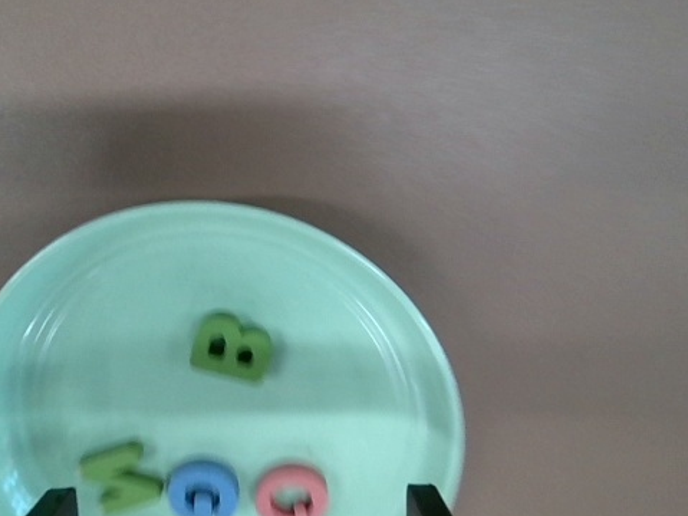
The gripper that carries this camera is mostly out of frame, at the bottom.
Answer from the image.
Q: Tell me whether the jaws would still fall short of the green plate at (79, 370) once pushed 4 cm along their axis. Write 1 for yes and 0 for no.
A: 1
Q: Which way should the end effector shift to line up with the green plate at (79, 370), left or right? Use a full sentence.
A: Horizontally, the green plate at (79, 370) is offset from the gripper to the left.
